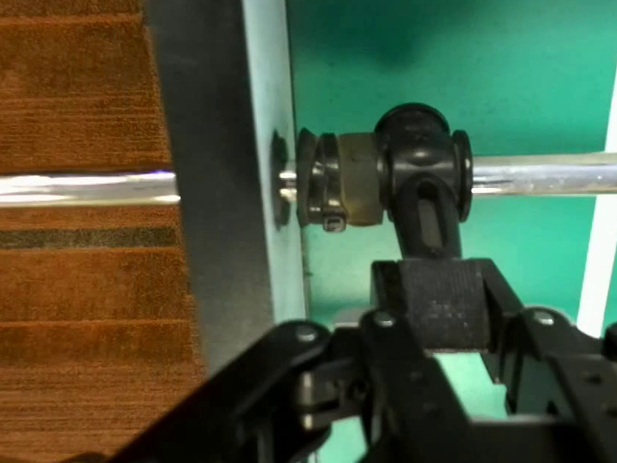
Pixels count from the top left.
Prompt: Where in the image do you see a rubber bumper, and how far from the camera (in cm)? Answer not visible if you can't see it.
Response: (359, 180), 18 cm

